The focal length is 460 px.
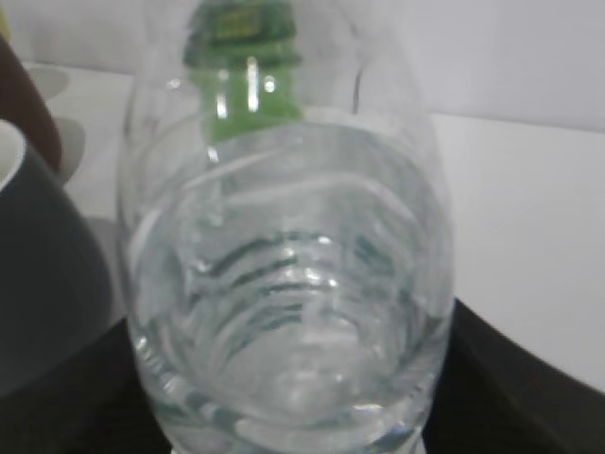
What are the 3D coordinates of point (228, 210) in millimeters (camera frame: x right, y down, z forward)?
(-38, 0, 228)

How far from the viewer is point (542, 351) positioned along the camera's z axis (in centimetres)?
16.8

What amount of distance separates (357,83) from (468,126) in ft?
0.25

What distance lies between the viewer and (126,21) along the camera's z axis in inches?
13.23

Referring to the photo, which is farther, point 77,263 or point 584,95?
point 584,95

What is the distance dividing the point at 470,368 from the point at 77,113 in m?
0.32

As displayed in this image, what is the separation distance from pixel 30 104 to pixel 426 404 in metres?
0.24

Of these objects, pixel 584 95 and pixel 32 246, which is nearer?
pixel 32 246

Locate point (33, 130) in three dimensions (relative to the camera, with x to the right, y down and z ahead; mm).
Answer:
(-144, -42, 248)

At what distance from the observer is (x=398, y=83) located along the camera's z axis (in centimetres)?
29.7

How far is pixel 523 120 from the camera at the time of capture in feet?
0.94

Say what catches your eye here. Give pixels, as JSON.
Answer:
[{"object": "bottle", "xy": [288, 285]}]

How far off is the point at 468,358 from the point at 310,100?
243 millimetres

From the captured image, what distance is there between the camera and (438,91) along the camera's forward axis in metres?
0.29

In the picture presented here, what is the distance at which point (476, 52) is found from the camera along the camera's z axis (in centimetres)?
27.0

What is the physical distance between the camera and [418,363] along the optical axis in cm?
10.6

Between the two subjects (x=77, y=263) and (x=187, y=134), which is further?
(x=187, y=134)

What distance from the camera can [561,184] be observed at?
0.23 m
